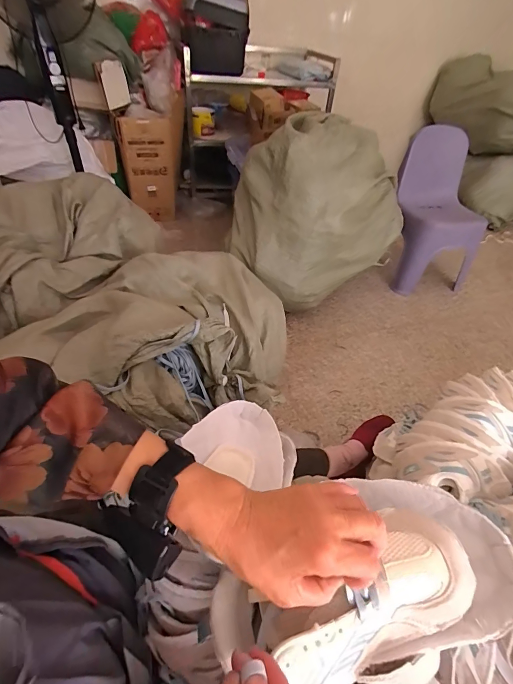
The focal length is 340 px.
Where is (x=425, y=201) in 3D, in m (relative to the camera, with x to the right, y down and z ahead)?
(0.649, -0.542, 1.314)

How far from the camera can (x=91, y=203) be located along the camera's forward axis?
86.4cm

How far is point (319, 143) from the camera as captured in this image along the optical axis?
98.1 cm

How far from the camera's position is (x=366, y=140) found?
1012 mm

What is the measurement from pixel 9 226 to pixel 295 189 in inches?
30.11

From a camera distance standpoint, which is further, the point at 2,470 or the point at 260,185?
the point at 260,185

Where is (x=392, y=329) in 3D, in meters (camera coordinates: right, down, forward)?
(0.513, -0.046, 1.290)

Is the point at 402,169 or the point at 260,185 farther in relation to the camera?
the point at 402,169

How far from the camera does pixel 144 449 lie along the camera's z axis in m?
0.288

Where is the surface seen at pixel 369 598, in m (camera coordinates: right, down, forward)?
(0.095, 0.216, 0.287)

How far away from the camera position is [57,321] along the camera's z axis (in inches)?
28.49

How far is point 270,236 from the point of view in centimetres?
107.2

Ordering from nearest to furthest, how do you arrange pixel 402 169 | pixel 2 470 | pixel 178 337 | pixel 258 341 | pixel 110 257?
pixel 2 470, pixel 178 337, pixel 258 341, pixel 110 257, pixel 402 169

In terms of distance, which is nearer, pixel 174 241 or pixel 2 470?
pixel 2 470

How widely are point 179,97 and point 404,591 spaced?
150.1cm

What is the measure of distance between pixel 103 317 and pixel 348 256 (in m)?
0.810

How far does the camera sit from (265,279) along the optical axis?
1.146 m

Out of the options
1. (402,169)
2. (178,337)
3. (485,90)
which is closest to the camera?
(178,337)

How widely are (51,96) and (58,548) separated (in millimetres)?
1717

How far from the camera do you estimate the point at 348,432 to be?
0.977m

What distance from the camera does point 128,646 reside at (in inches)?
14.14

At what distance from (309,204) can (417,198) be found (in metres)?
0.597

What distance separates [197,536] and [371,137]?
113.7 cm
